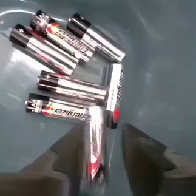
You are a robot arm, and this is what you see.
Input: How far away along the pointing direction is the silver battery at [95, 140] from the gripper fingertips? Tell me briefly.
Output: Looks like 2.7 cm.
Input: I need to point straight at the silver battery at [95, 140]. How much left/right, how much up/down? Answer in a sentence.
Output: The offset is 0.0 cm left and 2.2 cm down.
